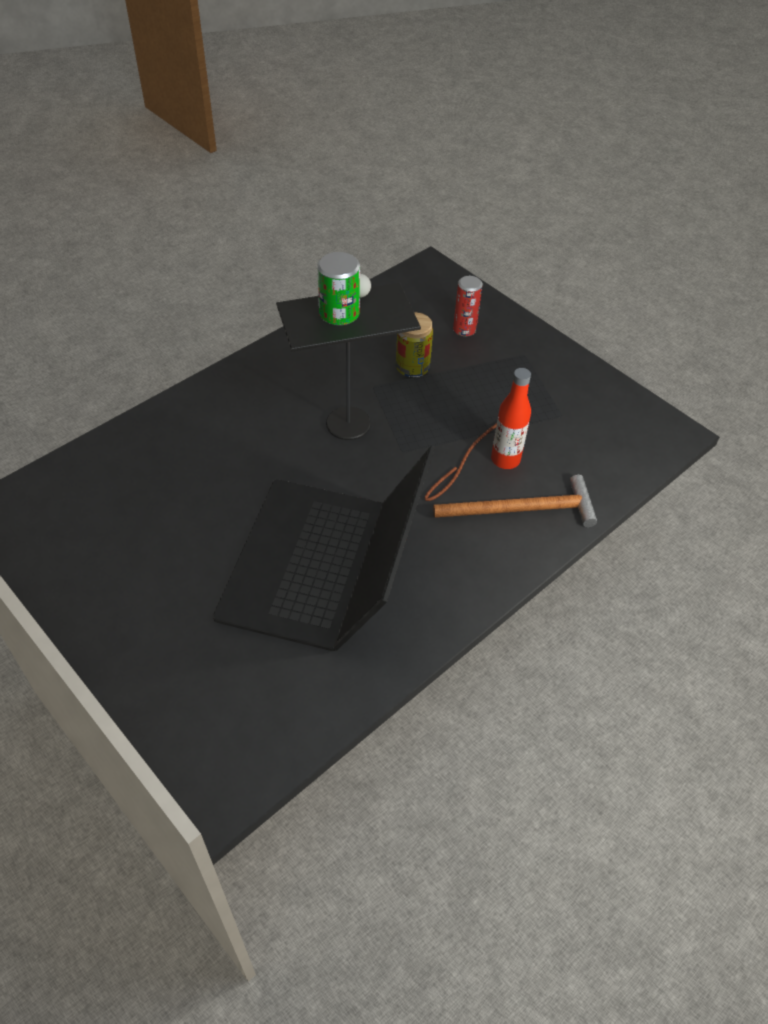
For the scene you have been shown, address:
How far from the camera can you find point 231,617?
1561 mm

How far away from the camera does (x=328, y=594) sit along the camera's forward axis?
1.595 meters

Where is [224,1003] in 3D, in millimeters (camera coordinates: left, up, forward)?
(328, -1012, 1853)

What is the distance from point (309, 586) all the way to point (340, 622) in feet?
0.307

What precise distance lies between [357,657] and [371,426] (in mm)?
543

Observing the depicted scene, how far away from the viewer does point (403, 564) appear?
165.5 centimetres

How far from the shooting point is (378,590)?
1422 mm

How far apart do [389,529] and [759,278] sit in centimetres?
250.5

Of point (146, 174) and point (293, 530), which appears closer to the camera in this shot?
point (293, 530)

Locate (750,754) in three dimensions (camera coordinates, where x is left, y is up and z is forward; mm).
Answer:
(-905, -599, 2222)

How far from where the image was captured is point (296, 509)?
1.713m

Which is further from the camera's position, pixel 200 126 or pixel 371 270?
pixel 200 126

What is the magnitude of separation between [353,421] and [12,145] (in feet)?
9.374

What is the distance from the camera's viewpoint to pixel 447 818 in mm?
2103

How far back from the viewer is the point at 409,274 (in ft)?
7.181

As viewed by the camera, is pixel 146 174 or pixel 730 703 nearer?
pixel 730 703

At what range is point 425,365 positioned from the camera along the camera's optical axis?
1942mm

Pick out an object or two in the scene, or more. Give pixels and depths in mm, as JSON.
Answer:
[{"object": "hammer", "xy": [527, 504], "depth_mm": 1721}]
